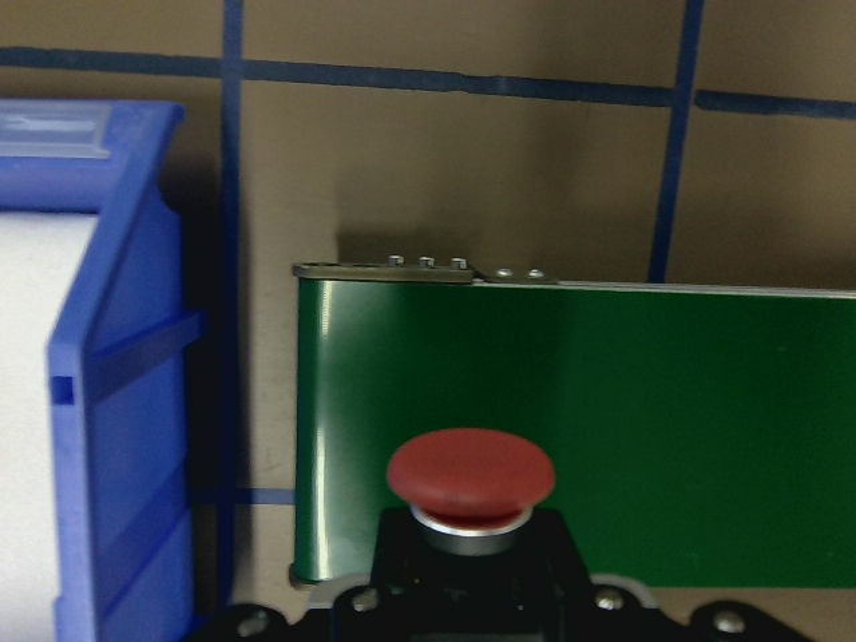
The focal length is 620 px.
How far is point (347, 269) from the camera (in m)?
0.275
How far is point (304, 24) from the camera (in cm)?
31.9
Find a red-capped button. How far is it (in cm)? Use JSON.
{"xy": [468, 475], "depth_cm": 15.2}
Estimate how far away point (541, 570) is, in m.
0.136
